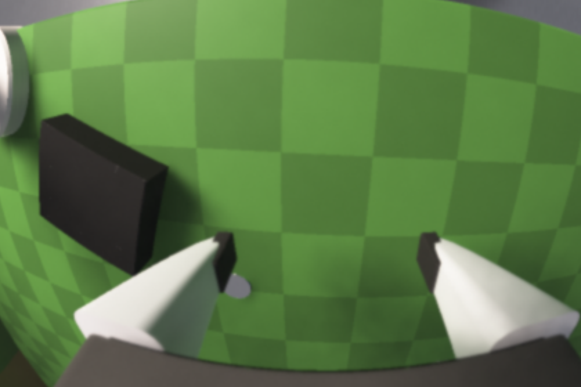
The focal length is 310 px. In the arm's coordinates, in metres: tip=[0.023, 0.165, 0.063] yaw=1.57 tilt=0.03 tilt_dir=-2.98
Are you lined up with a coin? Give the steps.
Coin: at (238, 286)
Spot straight below the gripper: (327, 201)
Gap right in the picture ≈ -0.058 m
Gap up in the picture ≈ -0.062 m
Picture right, in the arm's axes = (cos(yaw), sin(yaw)) = (cos(1.57), sin(1.57)) = (0.001, 1.000)
Picture up, in the arm's axes = (-sin(yaw), cos(yaw)) = (-1.000, 0.001)
Move = gap right × picture right + gap up × picture up = -0.058 × (0.001, 1.000) + (-0.062) × (-1.000, 0.001) = (0.062, -0.058) m
New position = tip + move = (0.023, 0.165) + (0.062, -0.058) = (0.085, 0.107) m
Length of the move = √(0.062² + (-0.058)²) = 0.085 m
Lined up (within 0.02 m)? 0.085 ≥ 0.02, so no
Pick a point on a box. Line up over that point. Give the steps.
Box: at (100, 191)
Spot straight below the gripper: (327, 201)
Gap right in the picture ≈ -0.127 m
Gap up in the picture ≈ 0.012 m
Picture right, in the arm's axes = (cos(yaw), sin(yaw)) = (cos(1.57), sin(1.57)) = (0.001, 1.000)
Picture up, in the arm's axes = (-sin(yaw), cos(yaw)) = (-1.000, 0.001)
Move = gap right × picture right + gap up × picture up = -0.127 × (0.001, 1.000) + 0.012 × (-1.000, 0.001) = (-0.012, -0.127) m
New position = tip + move = (0.023, 0.165) + (-0.012, -0.127) = (0.011, 0.038) m
Length of the move = √((-0.012)² + (-0.127)²) = 0.128 m
Lined up before the move (within 0.02 m)? 0.128 ≥ 0.02, so no
